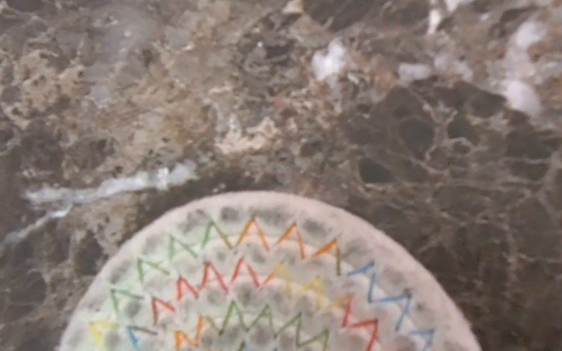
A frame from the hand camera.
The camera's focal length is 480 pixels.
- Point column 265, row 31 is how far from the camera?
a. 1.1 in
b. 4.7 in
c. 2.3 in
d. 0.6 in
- b
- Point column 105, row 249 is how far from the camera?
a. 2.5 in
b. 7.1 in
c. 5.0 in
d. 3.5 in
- c
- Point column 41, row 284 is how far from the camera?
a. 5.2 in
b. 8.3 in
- a
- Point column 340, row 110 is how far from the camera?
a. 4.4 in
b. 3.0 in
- a
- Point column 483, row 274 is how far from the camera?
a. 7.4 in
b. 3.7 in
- b
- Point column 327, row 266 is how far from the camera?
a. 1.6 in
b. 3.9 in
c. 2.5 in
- b
